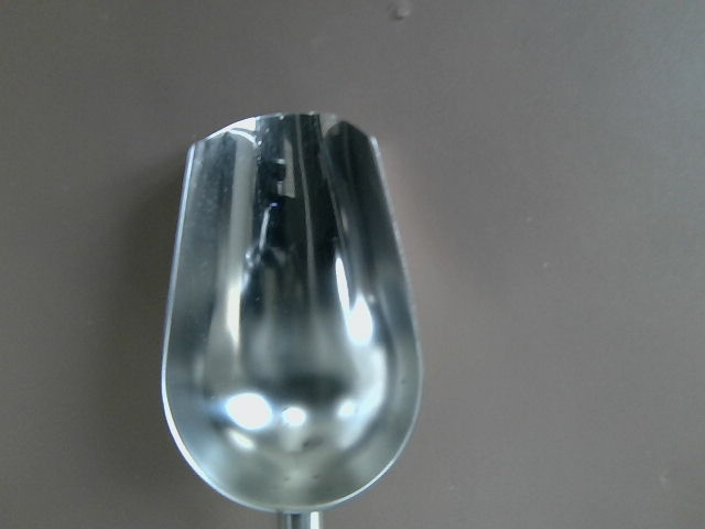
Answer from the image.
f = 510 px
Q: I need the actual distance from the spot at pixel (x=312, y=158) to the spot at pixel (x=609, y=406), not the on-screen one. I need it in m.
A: 0.164 metres
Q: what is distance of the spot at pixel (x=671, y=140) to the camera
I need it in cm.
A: 19.3 centimetres
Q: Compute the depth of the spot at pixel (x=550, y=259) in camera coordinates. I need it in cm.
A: 20.6 centimetres
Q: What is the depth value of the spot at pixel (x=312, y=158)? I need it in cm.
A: 18.5 centimetres
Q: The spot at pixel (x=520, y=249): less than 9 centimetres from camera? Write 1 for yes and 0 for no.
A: 0
